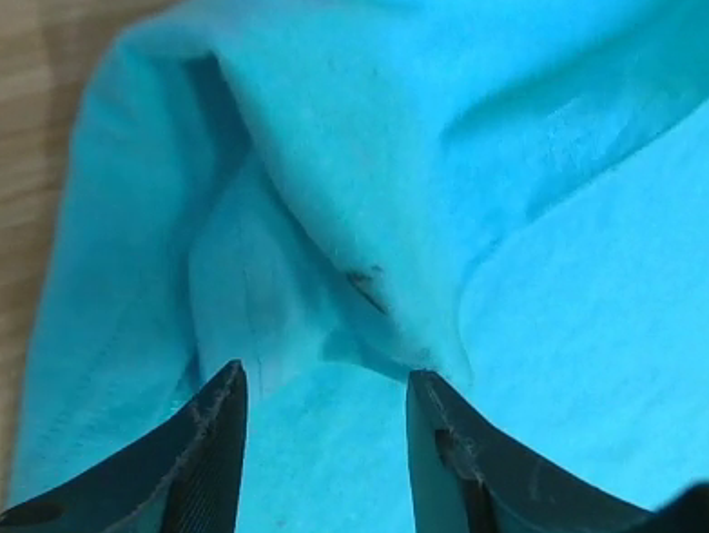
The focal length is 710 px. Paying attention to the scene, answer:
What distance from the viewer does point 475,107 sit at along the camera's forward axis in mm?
189

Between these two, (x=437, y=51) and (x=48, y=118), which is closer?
(x=48, y=118)

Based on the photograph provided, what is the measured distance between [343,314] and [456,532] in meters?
0.091

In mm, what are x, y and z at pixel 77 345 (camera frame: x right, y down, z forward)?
(-60, 17, 151)

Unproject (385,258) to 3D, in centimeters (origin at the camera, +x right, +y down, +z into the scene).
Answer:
(0.6, -0.2, 14.9)

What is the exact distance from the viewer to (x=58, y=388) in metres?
0.152

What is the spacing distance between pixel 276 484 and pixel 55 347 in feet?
0.248

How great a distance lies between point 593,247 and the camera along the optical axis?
9.32 inches

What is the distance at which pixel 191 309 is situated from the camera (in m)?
0.160

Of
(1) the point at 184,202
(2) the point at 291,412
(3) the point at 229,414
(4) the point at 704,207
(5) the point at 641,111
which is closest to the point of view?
(3) the point at 229,414

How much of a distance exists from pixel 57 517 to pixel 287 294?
0.309 feet

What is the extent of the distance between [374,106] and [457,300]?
0.074m

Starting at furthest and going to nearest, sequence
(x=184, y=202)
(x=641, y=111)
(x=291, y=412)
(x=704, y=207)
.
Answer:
(x=704, y=207) > (x=641, y=111) > (x=291, y=412) > (x=184, y=202)

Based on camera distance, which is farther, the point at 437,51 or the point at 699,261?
the point at 699,261

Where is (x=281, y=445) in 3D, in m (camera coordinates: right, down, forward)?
(-0.020, 0.048, 0.192)

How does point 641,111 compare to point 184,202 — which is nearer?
point 184,202

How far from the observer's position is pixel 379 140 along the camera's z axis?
0.149 m

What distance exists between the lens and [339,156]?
14.1 centimetres

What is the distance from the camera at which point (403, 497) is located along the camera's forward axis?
224mm

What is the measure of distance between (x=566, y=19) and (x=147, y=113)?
0.388ft

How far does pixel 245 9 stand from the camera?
0.131m

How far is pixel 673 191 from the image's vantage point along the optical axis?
0.821 feet

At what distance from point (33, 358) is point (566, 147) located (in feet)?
0.504
